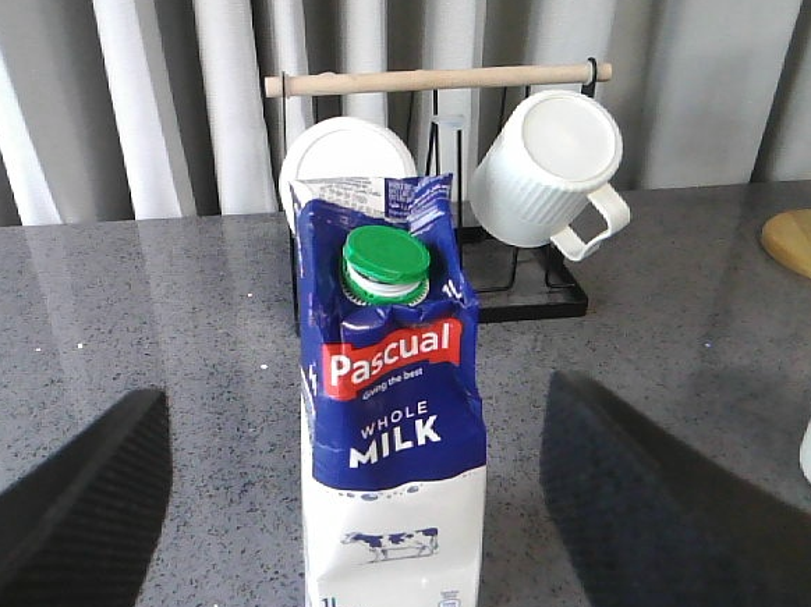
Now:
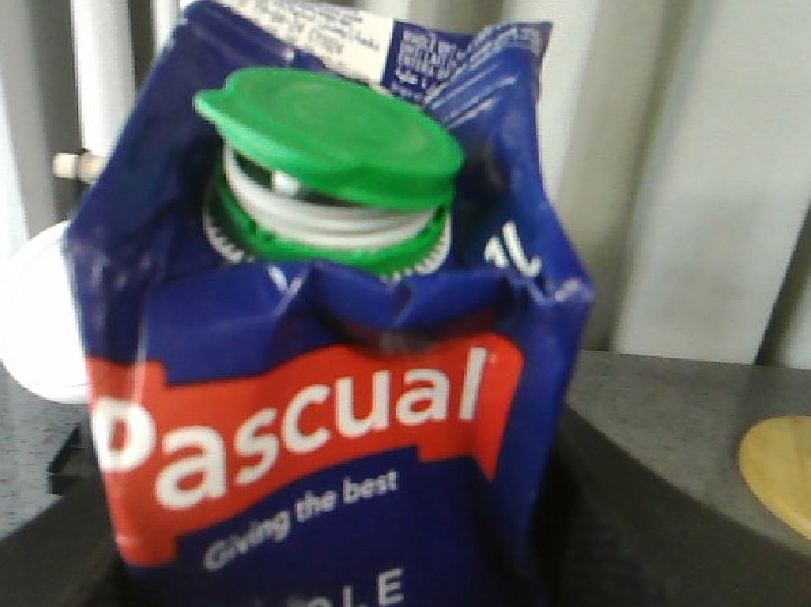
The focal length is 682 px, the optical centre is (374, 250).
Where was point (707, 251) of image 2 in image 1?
[713, 96]
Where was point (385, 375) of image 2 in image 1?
moved
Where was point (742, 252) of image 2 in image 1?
[739, 92]
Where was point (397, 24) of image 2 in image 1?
moved
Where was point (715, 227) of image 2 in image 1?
[718, 76]
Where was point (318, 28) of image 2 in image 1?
moved
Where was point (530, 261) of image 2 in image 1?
moved
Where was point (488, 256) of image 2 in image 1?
moved
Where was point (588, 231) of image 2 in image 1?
[622, 96]
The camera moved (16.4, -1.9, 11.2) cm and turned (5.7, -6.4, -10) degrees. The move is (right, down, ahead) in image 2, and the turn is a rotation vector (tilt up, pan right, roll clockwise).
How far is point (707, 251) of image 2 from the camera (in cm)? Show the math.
Match in image 1: (713, 96)
Lens distortion: small
With the camera's turn undone = (713, 96) rotated by (-5.7, 6.4, 10) degrees = (826, 229)
Parallax in x = 826 - 707 = 119 px
Pixels from centre = 826 - 374 = 452 px
Depth = (focal length * move right - pixels from centre * move ahead) / parallax = (682 * 16.4 - 452 * 11.2) / 119 = (11184.8 - 5062.4) / 119 = 6122.4 / 119 = 51.4 cm
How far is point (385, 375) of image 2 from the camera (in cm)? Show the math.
Match in image 1: it moved, so can't triangulate
Estimated depth ≈ 7.1 cm
